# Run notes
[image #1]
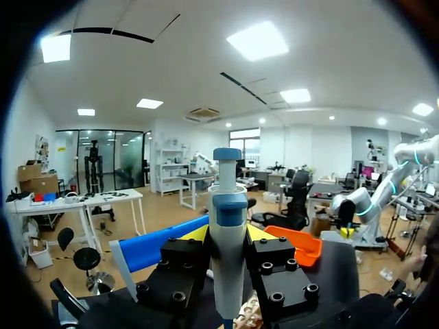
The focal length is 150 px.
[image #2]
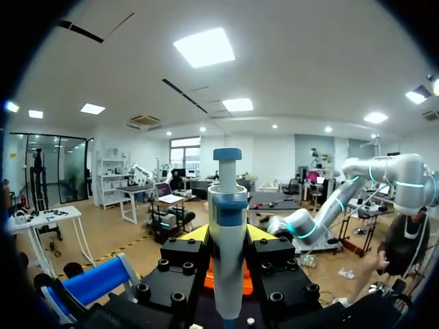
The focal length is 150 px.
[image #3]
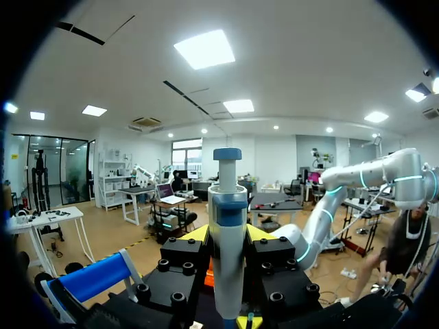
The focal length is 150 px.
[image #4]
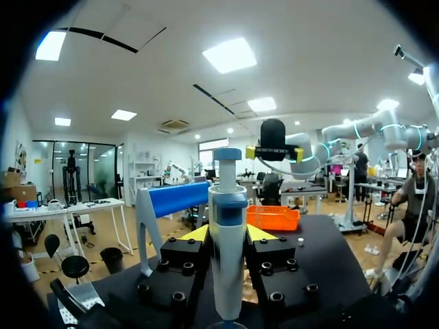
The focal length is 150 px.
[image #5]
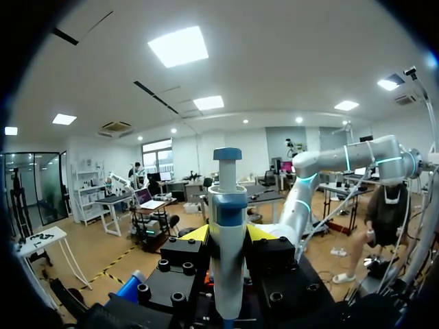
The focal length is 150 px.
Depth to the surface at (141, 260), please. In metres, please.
1.56 m
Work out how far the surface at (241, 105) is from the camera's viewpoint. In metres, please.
3.35 m
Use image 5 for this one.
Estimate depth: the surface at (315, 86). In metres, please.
2.13 m
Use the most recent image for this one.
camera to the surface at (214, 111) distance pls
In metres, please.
3.59 m
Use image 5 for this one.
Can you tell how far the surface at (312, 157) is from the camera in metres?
0.51 m
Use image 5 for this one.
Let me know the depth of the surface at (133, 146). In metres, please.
5.31 m
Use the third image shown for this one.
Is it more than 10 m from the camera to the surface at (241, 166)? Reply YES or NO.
NO
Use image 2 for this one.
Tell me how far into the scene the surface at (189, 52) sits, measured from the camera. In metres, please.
1.24 m
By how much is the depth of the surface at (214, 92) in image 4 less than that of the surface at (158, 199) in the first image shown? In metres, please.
1.14 m
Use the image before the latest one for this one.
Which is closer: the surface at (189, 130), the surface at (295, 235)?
the surface at (295, 235)
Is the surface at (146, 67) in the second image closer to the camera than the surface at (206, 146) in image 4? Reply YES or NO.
YES
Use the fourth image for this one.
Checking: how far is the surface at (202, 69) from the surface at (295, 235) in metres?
2.39 m
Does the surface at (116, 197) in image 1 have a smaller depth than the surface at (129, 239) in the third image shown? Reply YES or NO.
YES
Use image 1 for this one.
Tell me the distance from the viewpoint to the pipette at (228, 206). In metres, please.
0.08 m
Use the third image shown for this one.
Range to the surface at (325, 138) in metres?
4.59 m
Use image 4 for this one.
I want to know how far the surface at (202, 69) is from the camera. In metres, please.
1.86 m
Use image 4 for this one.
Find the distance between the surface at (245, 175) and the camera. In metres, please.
4.94 m
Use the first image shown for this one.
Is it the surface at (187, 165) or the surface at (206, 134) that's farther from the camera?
the surface at (206, 134)
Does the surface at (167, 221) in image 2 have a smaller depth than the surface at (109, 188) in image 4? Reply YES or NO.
YES
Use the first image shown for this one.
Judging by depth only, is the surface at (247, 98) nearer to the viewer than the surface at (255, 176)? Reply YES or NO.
YES
